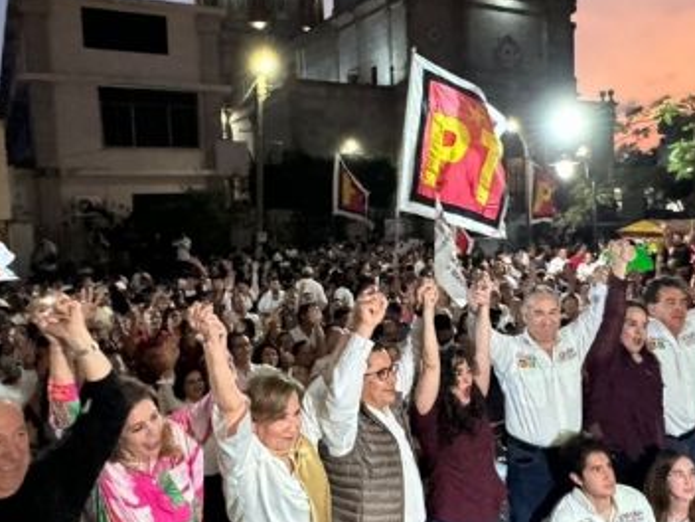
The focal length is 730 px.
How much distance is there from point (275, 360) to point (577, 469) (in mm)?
4105

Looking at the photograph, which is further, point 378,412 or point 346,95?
point 346,95

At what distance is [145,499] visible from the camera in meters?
2.97

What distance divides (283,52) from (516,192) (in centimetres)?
2250

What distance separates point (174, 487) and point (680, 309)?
3.80 meters

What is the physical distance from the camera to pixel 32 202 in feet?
89.8

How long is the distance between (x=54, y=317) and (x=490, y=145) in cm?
347

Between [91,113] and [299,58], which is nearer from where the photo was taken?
[91,113]

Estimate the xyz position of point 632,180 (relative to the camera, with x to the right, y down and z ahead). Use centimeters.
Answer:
(1785, -499, 4494)

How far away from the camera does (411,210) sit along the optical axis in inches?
186

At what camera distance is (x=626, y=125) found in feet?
71.2

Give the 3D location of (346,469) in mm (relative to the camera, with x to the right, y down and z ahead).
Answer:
(1, 981, 3450)

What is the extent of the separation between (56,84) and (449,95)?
81.8 ft

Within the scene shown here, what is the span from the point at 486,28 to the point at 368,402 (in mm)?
42683

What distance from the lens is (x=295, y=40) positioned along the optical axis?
52.1 metres

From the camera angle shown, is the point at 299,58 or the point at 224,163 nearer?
the point at 224,163

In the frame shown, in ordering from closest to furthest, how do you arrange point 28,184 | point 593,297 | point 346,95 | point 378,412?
point 378,412 < point 593,297 < point 28,184 < point 346,95

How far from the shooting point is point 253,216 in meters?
30.9

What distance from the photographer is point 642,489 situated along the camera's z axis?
4.66 metres

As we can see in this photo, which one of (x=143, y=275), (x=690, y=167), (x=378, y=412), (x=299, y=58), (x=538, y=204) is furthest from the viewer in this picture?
(x=299, y=58)

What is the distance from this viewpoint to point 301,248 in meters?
32.7

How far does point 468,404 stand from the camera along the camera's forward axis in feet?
12.8

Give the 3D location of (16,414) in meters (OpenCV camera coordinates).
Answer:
(-1.15, 0.53, 2.62)
